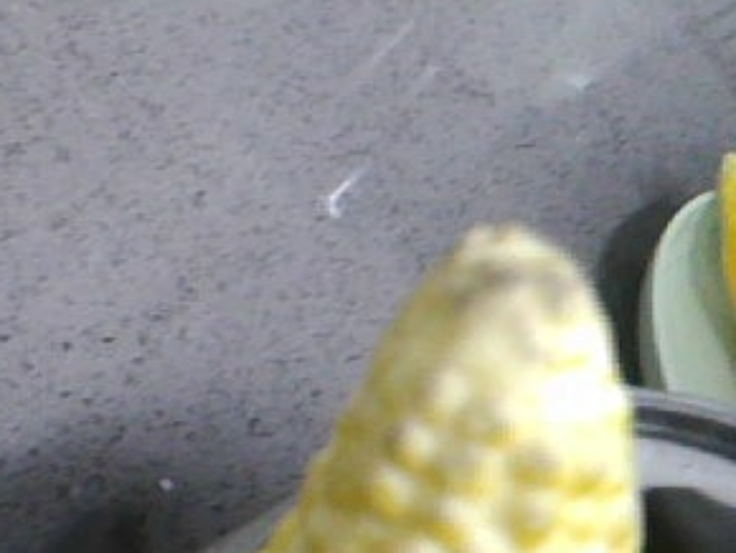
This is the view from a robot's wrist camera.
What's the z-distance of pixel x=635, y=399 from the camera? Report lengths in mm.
Close to 210 mm.

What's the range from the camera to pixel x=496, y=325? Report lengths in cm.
Approximately 9.4 cm.

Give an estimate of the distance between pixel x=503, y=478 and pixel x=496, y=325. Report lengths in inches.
0.5 in

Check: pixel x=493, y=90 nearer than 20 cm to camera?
no

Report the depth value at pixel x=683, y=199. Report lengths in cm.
49.0 cm.

